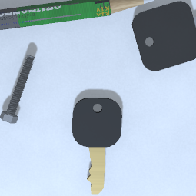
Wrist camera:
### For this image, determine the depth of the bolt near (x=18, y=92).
174 millimetres

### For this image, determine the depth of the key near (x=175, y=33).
174 millimetres

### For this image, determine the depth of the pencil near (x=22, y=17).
167 millimetres

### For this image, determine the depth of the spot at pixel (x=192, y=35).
175 millimetres

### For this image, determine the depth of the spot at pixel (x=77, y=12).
168 millimetres

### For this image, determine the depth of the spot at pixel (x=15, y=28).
171 millimetres

